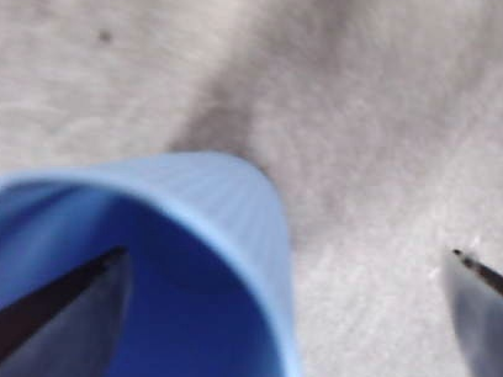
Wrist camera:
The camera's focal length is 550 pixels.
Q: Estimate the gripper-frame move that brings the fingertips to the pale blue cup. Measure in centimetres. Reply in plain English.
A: 2.7 cm to the left, 4.9 cm down and 2.0 cm forward in the gripper frame.
